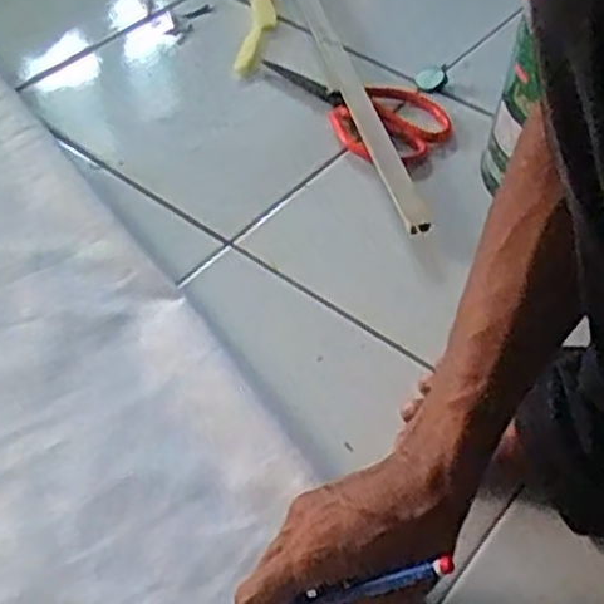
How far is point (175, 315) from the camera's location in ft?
2.131

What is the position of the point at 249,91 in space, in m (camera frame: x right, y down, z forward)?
(-0.050, -0.200, 0.817)

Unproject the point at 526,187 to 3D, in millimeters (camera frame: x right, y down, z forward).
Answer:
(119, -61, 460)

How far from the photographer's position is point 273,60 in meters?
0.854

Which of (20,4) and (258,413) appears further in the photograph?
(20,4)

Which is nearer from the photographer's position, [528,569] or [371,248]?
[528,569]

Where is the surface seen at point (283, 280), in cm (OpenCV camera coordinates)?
(-1.5, -1.7, 69.3)

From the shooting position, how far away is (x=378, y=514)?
451 millimetres

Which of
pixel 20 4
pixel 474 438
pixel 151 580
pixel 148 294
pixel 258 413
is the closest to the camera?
pixel 474 438

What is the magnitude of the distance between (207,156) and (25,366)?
0.888ft

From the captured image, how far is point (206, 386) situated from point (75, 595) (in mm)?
159

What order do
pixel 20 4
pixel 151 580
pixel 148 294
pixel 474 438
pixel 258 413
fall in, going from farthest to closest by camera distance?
pixel 20 4 → pixel 148 294 → pixel 258 413 → pixel 151 580 → pixel 474 438

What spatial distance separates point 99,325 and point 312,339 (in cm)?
15.7

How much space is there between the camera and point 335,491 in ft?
1.552

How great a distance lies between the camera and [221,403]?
60.0cm

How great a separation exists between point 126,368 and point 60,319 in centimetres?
6.8

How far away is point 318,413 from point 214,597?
14.3cm

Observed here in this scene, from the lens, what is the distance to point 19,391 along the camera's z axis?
60.9 cm

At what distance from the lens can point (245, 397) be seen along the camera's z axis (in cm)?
60.4

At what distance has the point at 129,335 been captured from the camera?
2.100 feet

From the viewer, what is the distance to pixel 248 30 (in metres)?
0.895

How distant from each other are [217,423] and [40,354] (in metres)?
0.143

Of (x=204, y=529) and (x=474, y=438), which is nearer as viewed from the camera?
(x=474, y=438)
